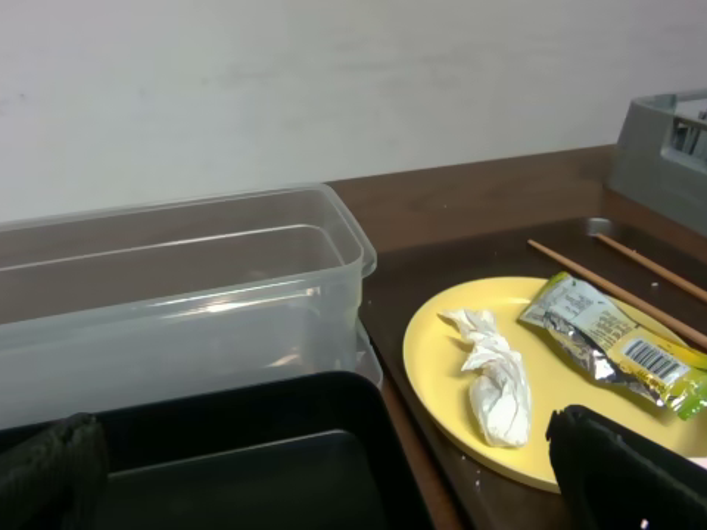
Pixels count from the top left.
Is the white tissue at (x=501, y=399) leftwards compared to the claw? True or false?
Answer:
false
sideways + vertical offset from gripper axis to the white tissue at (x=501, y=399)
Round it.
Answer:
right: 10 cm / down: 11 cm
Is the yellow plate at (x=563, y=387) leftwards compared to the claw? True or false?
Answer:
false
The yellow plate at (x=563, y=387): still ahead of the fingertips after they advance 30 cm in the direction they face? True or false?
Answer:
false
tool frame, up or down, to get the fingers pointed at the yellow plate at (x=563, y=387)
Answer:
down
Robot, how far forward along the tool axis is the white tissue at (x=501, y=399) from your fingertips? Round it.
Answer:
14 cm
